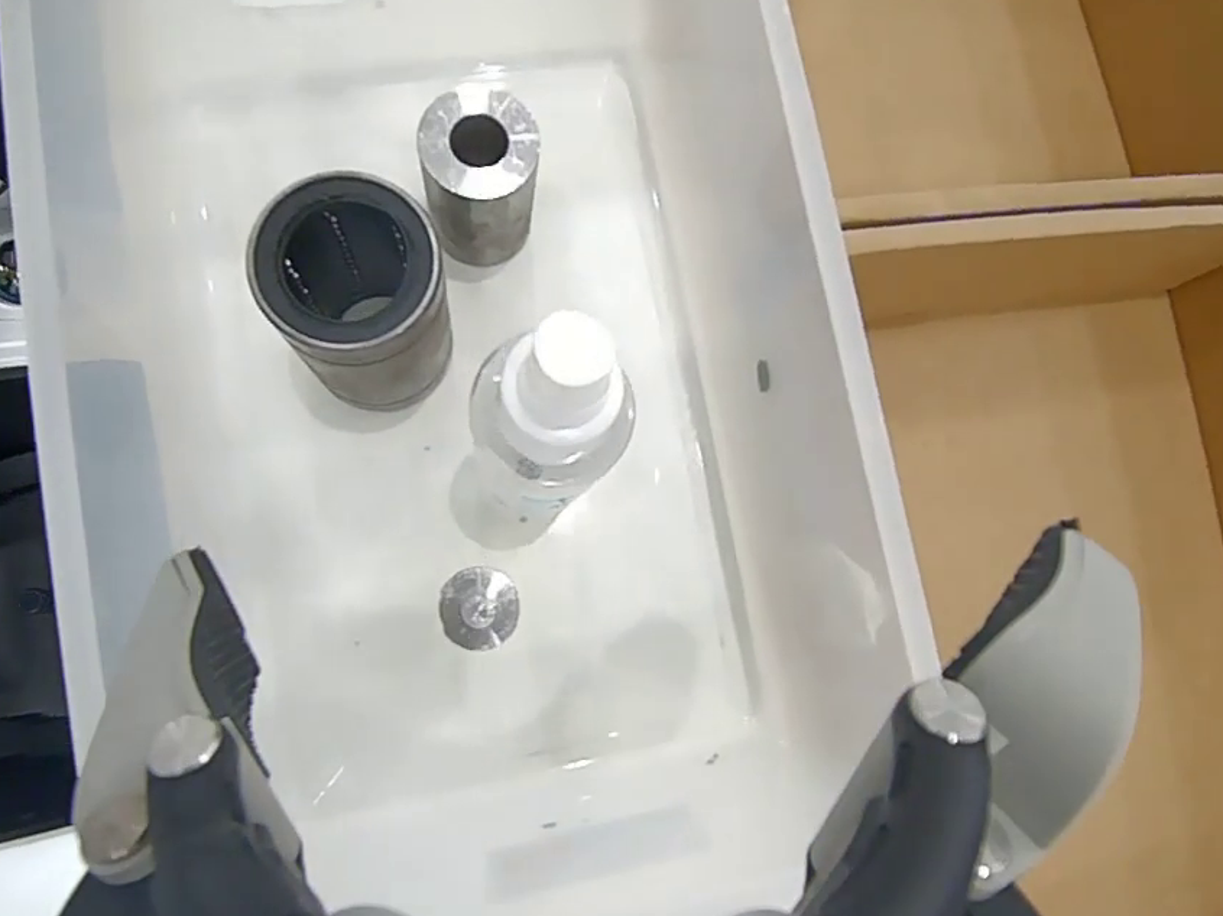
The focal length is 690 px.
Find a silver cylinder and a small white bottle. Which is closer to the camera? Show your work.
Silver cylinder: at (476, 139), depth ≈ 21.6 cm
Small white bottle: at (552, 399), depth ≈ 12.6 cm
Comparison: 12.6 < 21.6
Answer: small white bottle
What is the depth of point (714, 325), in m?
0.25
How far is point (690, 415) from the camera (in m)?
0.26
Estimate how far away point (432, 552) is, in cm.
24.6
